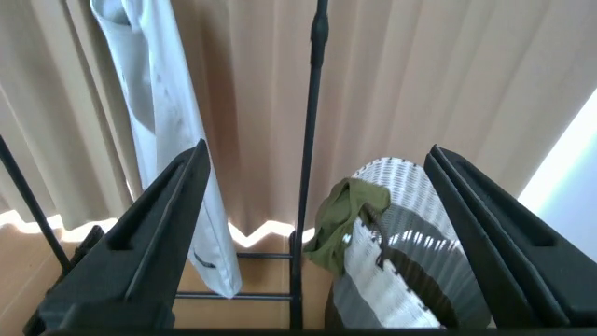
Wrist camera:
Operator: Calculate the distance from the surface at <46, 35> to the surface at <256, 213>.
A. 77 cm
B. 111 cm
Robot: A
Operator: I need the actual distance from the surface at <55, 224> to the surface at <353, 20>, not the on-screen one.
A. 119 cm
B. 187 cm
C. 76 cm
D. 294 cm
Robot: A
Operator: From the surface at <250, 22>, how far is the surface at <463, 315>?
A. 87 cm
B. 122 cm
Robot: A
Operator: Work out how far the surface at <55, 224> is from the camera's viewpoint.
A. 163 cm
B. 106 cm
Robot: B
